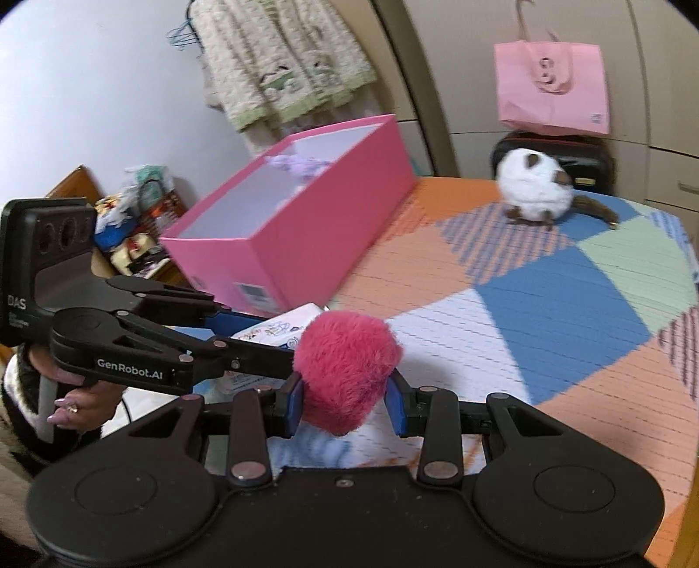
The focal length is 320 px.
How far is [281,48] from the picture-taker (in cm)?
80.8

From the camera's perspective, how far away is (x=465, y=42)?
2.276ft

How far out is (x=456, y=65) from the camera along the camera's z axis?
0.775m

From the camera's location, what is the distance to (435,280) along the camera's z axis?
295 mm

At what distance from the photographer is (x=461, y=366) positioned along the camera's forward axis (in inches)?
8.75

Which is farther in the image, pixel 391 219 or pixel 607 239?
pixel 391 219

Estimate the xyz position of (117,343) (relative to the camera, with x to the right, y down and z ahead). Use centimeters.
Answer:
(-11.0, 1.9, 13.0)

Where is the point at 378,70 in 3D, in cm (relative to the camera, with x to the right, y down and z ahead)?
(13.8, -92.0, 103.6)

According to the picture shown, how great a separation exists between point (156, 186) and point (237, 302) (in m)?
1.196

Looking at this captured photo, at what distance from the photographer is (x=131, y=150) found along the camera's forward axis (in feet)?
3.716

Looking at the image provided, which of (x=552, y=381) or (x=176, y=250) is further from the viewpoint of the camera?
(x=176, y=250)

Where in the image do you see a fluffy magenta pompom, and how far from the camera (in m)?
[345,367], 0.131 m

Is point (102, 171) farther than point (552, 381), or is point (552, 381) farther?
point (102, 171)

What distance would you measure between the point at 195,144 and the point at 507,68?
1366 millimetres

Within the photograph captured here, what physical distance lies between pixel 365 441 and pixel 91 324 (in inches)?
7.25

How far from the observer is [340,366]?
0.132 metres

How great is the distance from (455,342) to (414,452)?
9.1 centimetres

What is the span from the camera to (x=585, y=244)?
0.250 m
